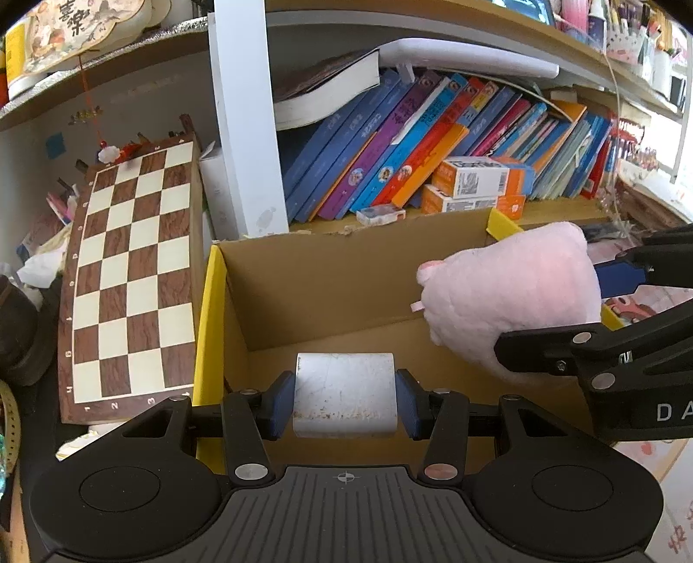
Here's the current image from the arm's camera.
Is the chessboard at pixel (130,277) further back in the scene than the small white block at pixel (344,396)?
Yes.

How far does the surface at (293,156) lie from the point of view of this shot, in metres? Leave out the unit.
0.347

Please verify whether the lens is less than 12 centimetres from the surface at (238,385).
No.

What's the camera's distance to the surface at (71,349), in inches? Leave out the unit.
7.8

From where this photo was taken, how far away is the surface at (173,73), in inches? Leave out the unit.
14.7

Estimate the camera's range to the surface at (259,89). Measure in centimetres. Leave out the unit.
21.1

